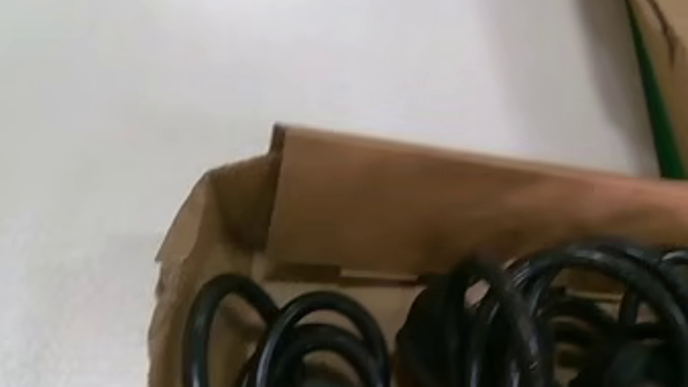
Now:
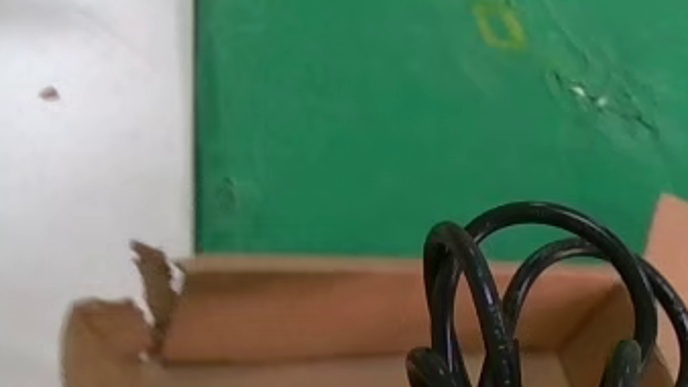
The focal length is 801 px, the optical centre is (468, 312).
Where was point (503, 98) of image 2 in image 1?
out of view
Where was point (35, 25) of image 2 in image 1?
out of view
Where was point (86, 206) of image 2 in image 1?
out of view
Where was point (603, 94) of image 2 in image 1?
out of view
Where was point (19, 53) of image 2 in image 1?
out of view
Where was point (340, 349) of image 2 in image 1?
out of view
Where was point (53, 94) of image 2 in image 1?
out of view
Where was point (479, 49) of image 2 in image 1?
out of view
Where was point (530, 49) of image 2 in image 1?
out of view
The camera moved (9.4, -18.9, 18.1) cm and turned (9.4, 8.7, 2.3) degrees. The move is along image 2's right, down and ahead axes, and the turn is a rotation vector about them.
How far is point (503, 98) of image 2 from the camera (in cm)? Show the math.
Match in image 1: out of view, so can't triangulate
Depth ~ 44.3 cm
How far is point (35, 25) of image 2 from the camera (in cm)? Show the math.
Match in image 1: out of view, so can't triangulate
Depth ~ 34.1 cm
